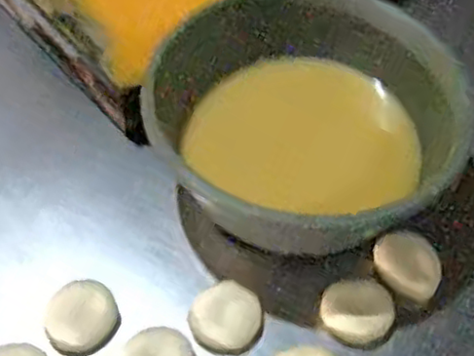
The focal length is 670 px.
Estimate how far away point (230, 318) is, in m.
0.57
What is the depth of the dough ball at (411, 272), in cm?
62.7
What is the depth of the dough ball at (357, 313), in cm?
59.9
